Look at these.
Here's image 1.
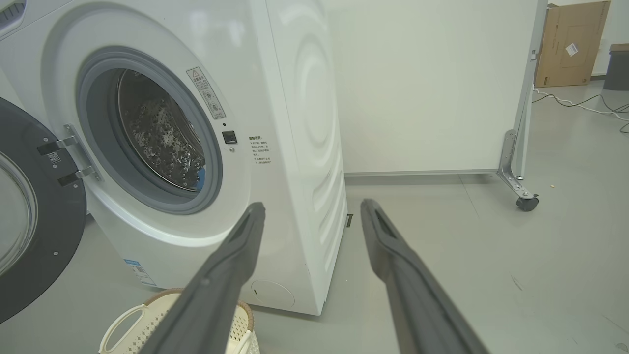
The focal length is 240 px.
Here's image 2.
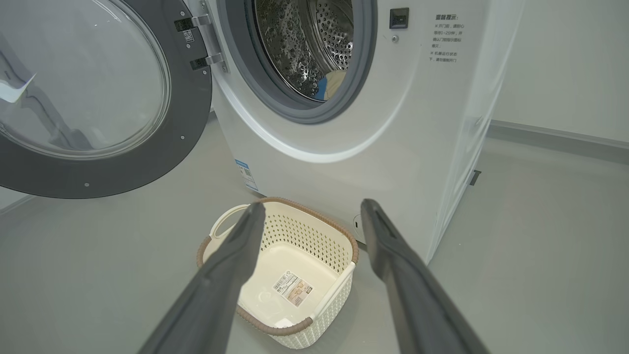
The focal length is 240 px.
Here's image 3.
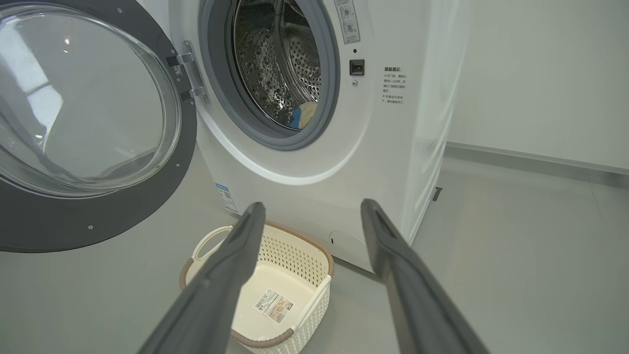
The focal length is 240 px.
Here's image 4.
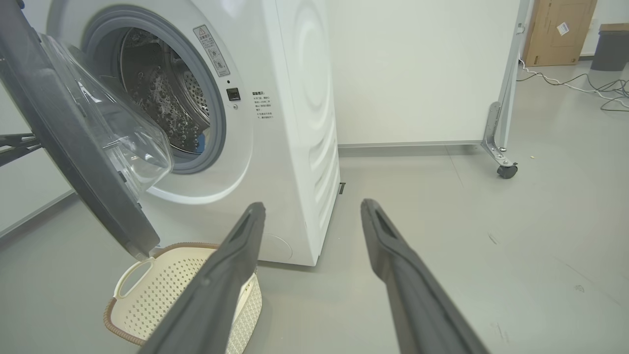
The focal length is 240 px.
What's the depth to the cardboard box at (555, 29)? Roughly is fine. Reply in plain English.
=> Somewhere near 79 inches.
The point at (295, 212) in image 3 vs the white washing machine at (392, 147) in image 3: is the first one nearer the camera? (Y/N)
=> N.
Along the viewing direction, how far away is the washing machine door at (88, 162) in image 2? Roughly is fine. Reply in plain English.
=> Close to 17 inches.
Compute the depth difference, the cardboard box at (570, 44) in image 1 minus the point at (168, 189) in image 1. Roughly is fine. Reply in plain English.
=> by 54 inches
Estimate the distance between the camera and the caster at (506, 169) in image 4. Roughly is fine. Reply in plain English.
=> Looks like 34 inches.
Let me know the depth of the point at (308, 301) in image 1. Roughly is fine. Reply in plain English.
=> Depth: 21 inches.
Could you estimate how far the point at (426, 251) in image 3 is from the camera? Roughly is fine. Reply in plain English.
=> Around 24 inches.
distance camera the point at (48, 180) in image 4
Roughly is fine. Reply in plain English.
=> It's 44 inches away.
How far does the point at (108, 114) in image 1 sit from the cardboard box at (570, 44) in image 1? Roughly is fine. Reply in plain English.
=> Straight line: 125 inches.
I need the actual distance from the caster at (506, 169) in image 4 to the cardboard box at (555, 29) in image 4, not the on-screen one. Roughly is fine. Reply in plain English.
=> Looks like 88 inches.
